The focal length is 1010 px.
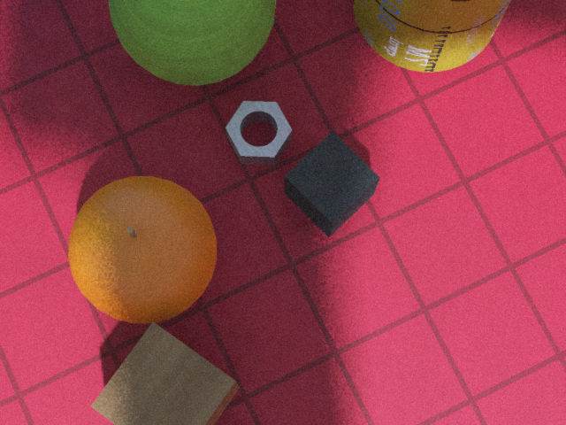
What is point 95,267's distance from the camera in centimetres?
39.8

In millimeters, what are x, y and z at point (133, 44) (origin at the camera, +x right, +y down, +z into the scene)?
(-63, -70, 427)

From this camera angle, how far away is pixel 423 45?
437 mm

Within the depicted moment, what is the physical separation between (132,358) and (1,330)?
0.08m

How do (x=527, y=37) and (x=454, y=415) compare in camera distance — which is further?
(x=527, y=37)

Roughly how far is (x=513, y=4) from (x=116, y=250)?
0.22 meters

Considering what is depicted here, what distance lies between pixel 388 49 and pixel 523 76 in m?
0.07

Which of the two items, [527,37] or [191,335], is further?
[527,37]

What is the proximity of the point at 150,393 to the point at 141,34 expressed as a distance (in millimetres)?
146

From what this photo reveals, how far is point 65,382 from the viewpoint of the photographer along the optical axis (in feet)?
1.44

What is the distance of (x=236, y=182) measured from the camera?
1.506ft

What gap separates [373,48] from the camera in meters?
0.47

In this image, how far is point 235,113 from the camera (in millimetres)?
452

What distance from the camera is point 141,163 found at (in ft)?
1.51

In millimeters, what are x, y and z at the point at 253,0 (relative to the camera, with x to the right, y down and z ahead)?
(-12, -88, 420)

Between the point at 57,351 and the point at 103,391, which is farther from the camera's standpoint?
the point at 57,351

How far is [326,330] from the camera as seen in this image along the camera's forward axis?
0.44 metres
